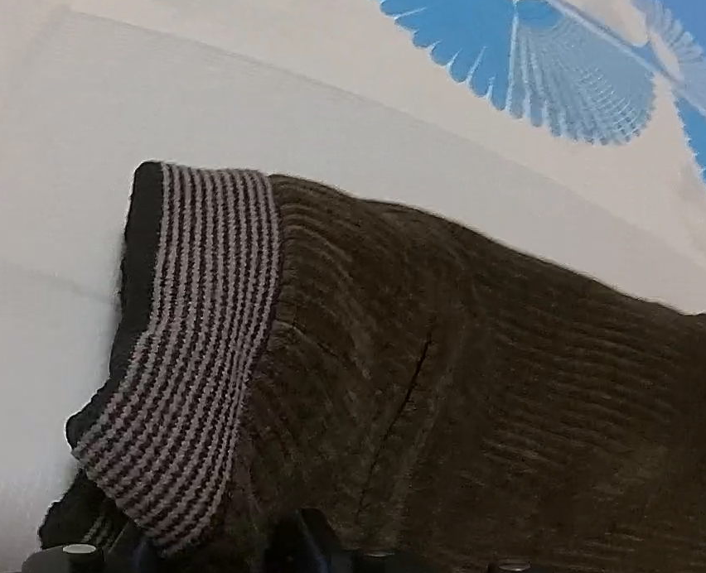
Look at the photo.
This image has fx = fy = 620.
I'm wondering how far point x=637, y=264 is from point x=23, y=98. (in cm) 35.0 centimeters
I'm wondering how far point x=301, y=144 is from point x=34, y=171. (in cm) 12.3 centimeters
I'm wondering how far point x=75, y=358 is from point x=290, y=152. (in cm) 13.7 centimeters
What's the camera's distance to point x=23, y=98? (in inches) 9.6 inches
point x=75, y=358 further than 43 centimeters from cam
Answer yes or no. no
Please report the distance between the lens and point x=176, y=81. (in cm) 27.6 centimeters
